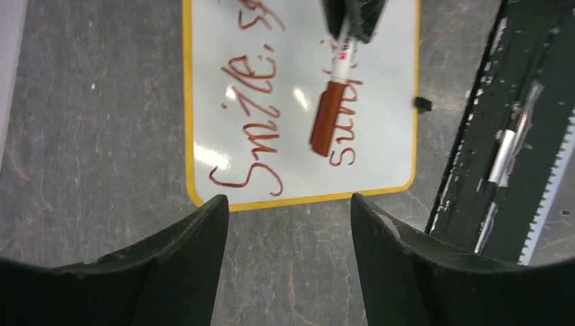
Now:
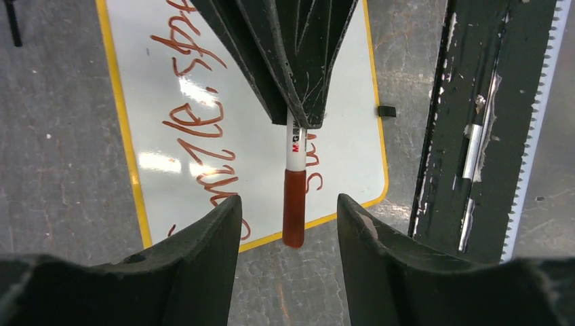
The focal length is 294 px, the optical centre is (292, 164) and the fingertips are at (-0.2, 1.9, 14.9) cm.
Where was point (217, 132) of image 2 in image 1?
[268, 89]
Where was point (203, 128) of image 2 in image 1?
[255, 82]
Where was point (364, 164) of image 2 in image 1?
[395, 151]
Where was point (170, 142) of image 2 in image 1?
[224, 88]
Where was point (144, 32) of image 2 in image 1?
out of view
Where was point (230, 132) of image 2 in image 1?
[279, 91]
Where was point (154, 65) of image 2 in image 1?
[221, 14]
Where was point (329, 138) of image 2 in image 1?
[367, 118]
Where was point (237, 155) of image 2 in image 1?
[281, 114]
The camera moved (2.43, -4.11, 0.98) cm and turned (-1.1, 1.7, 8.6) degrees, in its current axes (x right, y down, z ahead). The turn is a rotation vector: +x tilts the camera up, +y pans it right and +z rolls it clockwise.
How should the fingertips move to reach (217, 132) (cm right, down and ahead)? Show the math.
Same point in image 1: (268, 89)
Lens distortion: small
Corrected for the turn = (268, 89) rotated by (1.1, -1.7, -8.6) degrees = (248, 88)
Parallax in y = 88 - 132 = -44 px
Pixels from centre = 88 - 164 = -76 px
Depth = (focal length * move down - pixels from centre * move ahead) / parallax = (294 * (-4.11) - (-76) * 0.98) / (-44) = (-1208.34 - (-74.48)) / (-44) = -1133.86 / (-44) = 25.8 cm
Right of the camera = (x - centre x) * depth / focal length = (217 - 292) * 25.8 / 294 = -6.6 cm
Down from the camera = (y - centre y) * depth / focal length = (132 - 164) * 25.8 / 294 = -2.8 cm
Offset = (right, down, depth) - fingertips = (-6.6, -2.8, 25.8) - (-0.2, 1.9, 14.9) = (-6.4, -4.7, 10.9) cm
Between the fingers? no
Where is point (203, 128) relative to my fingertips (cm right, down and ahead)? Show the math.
Same point in image 1: (255, 82)
Lens distortion: small
Corrected for the turn = (255, 82) rotated by (1.1, -1.7, -8.6) degrees = (233, 83)
Parallax in y = 83 - 128 = -45 px
Pixels from centre = 83 - 164 = -81 px
Depth = (focal length * move down - pixels from centre * move ahead) / parallax = (294 * (-4.11) - (-81) * 0.98) / (-45) = (-1208.34 - (-79.38)) / (-45) = -1128.96 / (-45) = 25.1 cm
Right of the camera = (x - centre x) * depth / focal length = (203 - 292) * 25.1 / 294 = -7.6 cm
Down from the camera = (y - centre y) * depth / focal length = (128 - 164) * 25.1 / 294 = -3.1 cm
Offset = (right, down, depth) - fingertips = (-7.6, -3.1, 25.1) - (-0.2, 1.9, 14.9) = (-7.4, -5.0, 10.2) cm
Between the fingers? no
